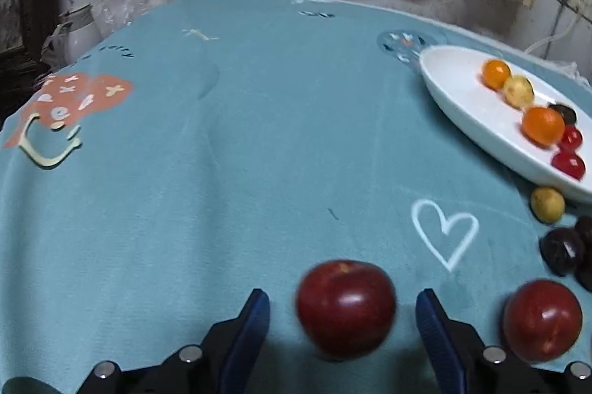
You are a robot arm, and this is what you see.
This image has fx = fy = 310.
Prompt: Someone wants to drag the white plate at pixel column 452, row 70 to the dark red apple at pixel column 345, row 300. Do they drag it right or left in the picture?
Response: left

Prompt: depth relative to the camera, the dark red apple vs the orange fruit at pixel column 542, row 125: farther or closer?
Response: closer

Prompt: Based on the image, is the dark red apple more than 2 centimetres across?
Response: yes

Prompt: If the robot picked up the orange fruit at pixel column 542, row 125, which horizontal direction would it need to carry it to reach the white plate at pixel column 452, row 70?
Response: left

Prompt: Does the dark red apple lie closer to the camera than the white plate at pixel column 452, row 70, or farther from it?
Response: closer

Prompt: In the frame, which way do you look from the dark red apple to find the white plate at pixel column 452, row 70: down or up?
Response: up

